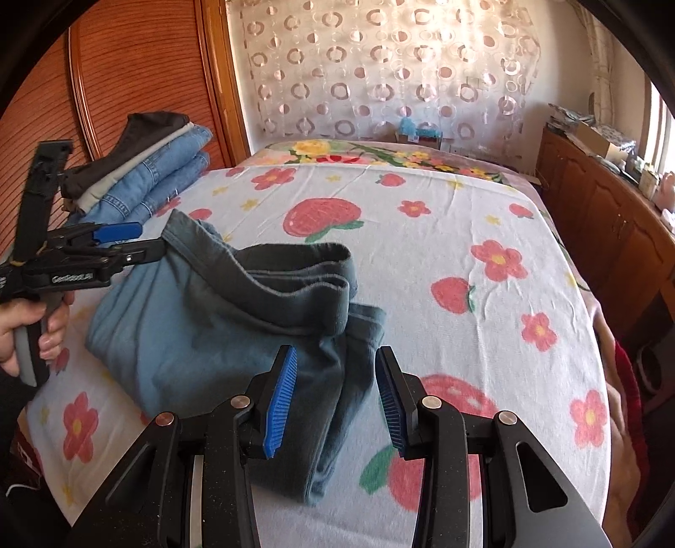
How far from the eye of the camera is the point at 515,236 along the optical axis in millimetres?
226

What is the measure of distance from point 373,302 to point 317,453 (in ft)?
0.353

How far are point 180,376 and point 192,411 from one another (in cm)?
2.7

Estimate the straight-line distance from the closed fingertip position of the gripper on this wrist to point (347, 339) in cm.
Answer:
2.5

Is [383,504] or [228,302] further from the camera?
[228,302]

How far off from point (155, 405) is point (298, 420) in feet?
0.319

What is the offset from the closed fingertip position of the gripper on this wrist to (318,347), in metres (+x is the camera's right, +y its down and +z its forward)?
(-0.012, -0.003, 0.023)

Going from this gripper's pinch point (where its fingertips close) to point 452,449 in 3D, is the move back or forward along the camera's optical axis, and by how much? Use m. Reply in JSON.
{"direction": "back", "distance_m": 0.074}

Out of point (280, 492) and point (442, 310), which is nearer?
point (280, 492)

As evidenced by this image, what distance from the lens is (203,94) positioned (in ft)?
2.866

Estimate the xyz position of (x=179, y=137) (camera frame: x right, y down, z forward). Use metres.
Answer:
(-0.256, -0.249, 0.325)

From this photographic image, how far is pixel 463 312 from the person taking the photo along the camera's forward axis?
172mm

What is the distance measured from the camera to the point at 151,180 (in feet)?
0.989

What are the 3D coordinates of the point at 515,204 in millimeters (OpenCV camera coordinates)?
(228, -109, 269)

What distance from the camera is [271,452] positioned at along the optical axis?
64 mm

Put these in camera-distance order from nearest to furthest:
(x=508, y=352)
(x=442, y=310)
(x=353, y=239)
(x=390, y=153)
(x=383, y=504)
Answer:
(x=383, y=504), (x=508, y=352), (x=442, y=310), (x=353, y=239), (x=390, y=153)

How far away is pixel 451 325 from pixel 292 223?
0.180 meters

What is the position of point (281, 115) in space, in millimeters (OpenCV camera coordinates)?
(-446, -1415, 1778)

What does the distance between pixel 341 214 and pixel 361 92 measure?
5.986ft

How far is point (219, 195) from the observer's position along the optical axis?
0.338 meters

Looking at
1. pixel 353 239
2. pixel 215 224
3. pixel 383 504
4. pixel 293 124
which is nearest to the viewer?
pixel 383 504

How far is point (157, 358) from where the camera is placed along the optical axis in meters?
0.149

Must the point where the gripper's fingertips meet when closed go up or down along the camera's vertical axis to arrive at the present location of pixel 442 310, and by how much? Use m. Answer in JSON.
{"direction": "up", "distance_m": 0.023}

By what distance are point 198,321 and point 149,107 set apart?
106.9cm

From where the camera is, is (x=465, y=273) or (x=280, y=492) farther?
(x=465, y=273)

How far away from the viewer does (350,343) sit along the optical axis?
15.0 cm

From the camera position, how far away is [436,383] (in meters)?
0.141
